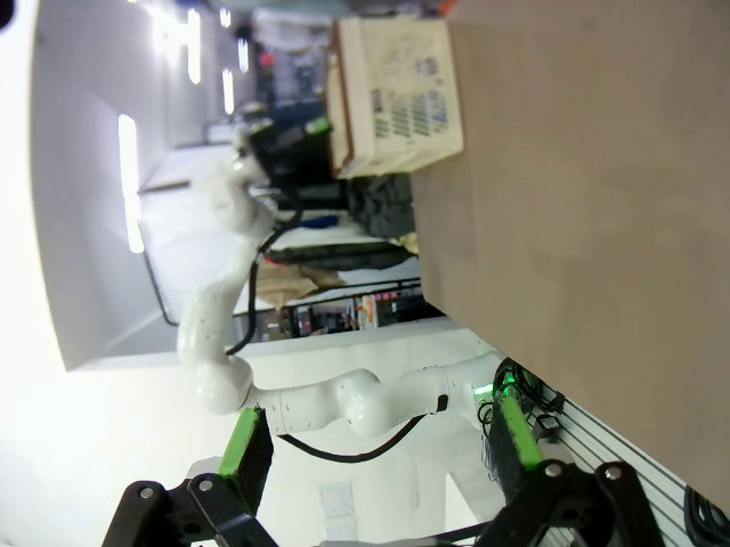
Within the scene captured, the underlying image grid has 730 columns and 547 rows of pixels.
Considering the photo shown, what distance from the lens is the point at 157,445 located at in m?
1.541

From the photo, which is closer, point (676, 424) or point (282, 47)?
point (676, 424)

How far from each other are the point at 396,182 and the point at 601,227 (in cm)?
135.0

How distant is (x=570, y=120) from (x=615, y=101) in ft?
0.245

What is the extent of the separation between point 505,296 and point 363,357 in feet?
3.544

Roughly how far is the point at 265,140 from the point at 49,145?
5.844 ft

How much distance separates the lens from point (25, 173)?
1.452m

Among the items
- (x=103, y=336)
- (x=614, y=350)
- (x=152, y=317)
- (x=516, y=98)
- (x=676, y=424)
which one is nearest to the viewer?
(x=676, y=424)

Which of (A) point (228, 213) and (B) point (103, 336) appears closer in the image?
(A) point (228, 213)

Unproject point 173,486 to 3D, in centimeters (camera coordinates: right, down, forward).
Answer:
(-87.6, 90.9, 157.4)

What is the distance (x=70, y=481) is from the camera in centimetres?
157.2

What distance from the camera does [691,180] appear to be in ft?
0.780

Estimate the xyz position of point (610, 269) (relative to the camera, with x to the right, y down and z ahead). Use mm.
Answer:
(233, -14, 354)

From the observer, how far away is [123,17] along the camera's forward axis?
2.047m

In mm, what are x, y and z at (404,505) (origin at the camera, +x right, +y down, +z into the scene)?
(151, 954, 1612)

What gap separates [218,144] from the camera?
250.0cm

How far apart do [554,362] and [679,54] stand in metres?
0.379

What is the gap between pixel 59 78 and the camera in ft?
6.046

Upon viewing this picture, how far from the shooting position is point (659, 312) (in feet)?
0.959

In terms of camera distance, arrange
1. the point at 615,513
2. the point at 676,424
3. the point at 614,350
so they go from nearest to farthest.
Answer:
the point at 615,513 < the point at 676,424 < the point at 614,350

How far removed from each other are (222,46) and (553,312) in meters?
3.068

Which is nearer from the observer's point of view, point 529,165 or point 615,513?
point 615,513

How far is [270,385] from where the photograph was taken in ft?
5.174
